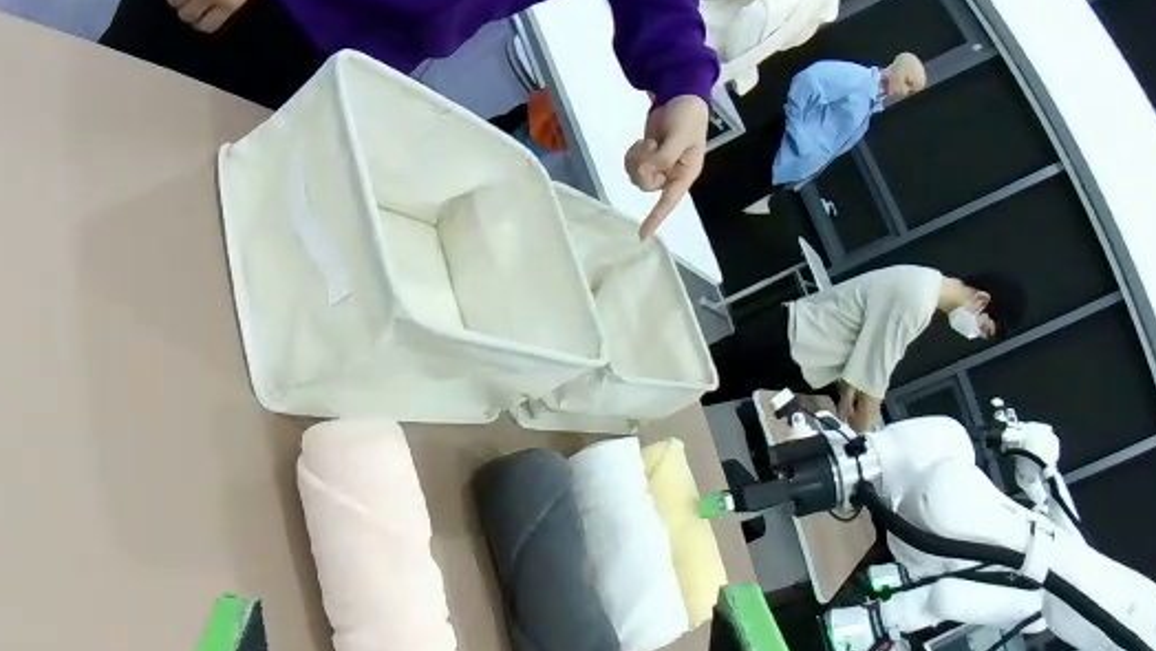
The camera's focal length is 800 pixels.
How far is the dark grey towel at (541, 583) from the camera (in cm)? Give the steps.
Real size ≈ 7.1 cm
Edges: (503, 594), (588, 570)
Size in the image = √((588 - 503)² + (594 - 570)²) = 88 px
Distance from the camera = focal length × real size / size in the image = 800 × 7.1 / 88 = 64.5 cm
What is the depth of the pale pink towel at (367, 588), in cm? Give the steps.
Real size ≈ 7.6 cm
Edges: (323, 599), (439, 572)
Size in the image = √((439 - 323)² + (599 - 572)²) = 119 px
Distance from the camera = focal length × real size / size in the image = 800 × 7.6 / 119 = 51.1 cm
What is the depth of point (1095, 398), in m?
3.43
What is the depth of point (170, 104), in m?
0.56
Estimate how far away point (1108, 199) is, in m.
3.30
